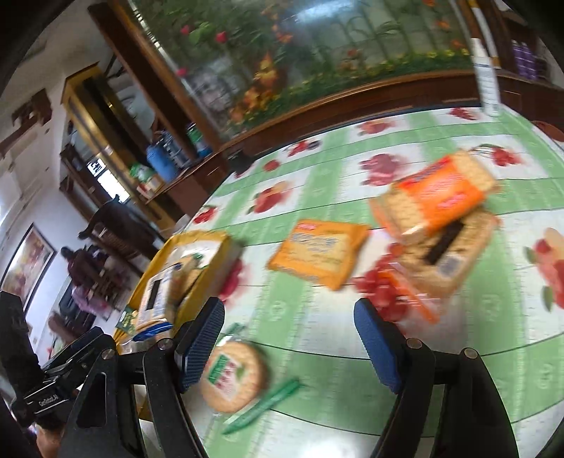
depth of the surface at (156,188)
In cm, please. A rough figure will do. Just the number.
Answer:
169
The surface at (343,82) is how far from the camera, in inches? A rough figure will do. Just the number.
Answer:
35
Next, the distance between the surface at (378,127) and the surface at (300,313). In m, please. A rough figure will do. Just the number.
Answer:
0.40
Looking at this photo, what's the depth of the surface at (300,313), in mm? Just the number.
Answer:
200
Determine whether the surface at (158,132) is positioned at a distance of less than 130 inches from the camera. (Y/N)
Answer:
Y
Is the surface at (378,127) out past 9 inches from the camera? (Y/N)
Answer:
Y
